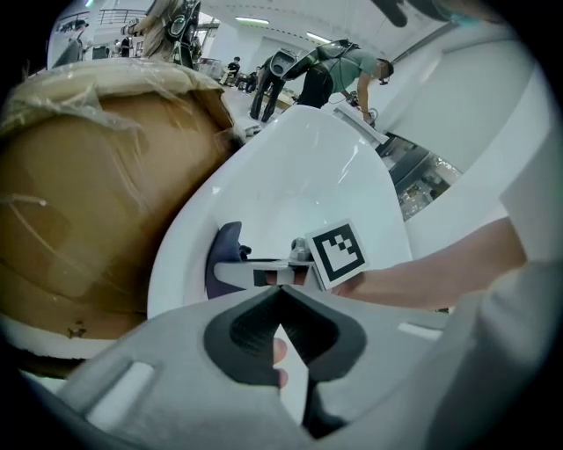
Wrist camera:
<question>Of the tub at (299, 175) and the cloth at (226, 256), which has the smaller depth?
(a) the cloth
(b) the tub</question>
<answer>a</answer>
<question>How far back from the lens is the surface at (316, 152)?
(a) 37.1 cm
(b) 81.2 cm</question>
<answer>b</answer>
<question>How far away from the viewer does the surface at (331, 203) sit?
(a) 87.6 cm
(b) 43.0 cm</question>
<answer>a</answer>
